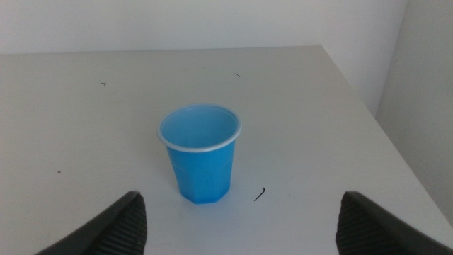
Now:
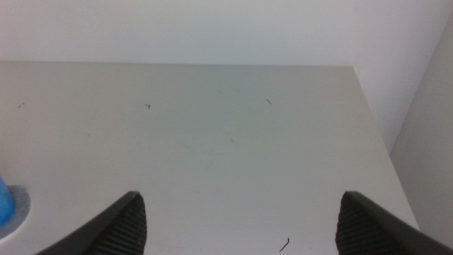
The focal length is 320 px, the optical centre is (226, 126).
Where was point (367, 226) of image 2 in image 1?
on the gripper
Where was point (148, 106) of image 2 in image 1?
[104, 84]
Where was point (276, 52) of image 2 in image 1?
[243, 33]
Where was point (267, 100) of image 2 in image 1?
[235, 74]
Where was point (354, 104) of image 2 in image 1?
[326, 73]
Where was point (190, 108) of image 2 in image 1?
[151, 83]
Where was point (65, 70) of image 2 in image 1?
[14, 58]
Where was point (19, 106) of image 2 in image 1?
out of view
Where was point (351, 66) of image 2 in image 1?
[320, 45]
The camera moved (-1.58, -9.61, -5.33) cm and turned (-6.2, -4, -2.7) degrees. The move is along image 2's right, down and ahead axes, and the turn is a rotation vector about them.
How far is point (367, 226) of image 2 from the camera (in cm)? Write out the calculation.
Same point in image 1: it moves with the camera, so can't triangulate
Estimated depth ≈ 9.7 cm
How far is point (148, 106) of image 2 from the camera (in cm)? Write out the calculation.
Same point in image 1: (104, 84)
Lens distortion: small
Without the rotation = (104, 84) rotated by (6.2, 4, 2.7) degrees = (130, 44)
Parallax in y = 44 - 106 = -62 px
Pixels from centre = 44 - 126 = -82 px
Depth = (focal length × move down - pixels from centre × move ahead) / parallax = (320 × (-9.61) - (-82) × (-5.33)) / (-62) = (-3075.2 - 437.06) / (-62) = -3512.26 / (-62) = 56.6 cm
